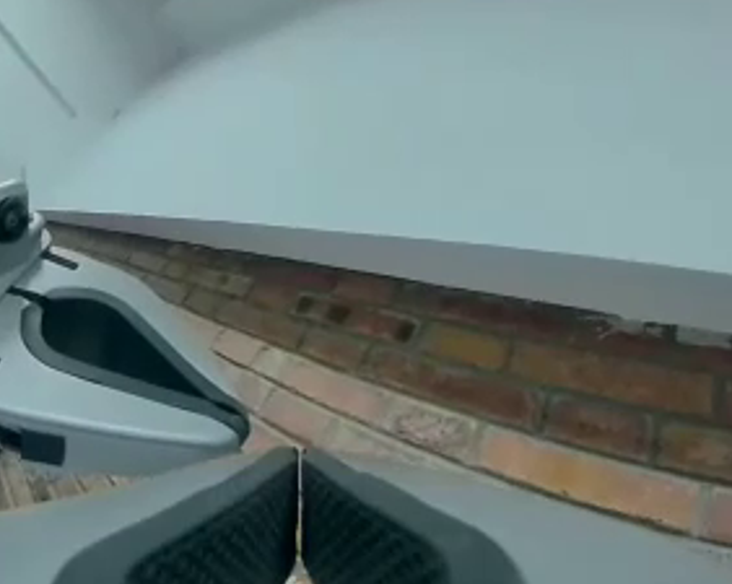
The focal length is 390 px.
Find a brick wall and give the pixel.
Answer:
[712, 395]

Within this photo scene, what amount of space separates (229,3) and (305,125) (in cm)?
201.1

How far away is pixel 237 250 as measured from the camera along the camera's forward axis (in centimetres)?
75.7

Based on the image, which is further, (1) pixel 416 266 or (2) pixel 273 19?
(2) pixel 273 19

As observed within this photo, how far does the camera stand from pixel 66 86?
1904 mm

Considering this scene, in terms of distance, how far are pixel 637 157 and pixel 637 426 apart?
29.3 centimetres

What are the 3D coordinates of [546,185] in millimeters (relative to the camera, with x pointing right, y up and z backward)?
(210, 118, -431)

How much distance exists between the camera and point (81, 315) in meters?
0.136

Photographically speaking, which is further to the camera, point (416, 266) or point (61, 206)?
point (61, 206)

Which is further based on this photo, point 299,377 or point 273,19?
point 273,19

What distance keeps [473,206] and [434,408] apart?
24.6 cm

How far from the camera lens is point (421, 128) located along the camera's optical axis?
0.601 metres

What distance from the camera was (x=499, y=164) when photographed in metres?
0.482

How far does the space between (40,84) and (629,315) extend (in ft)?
9.912

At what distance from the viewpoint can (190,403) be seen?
0.136m

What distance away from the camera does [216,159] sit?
34.37 inches

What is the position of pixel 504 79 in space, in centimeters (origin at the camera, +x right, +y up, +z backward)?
(24.4, 35.0, -59.9)

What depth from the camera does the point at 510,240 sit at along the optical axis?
407 mm
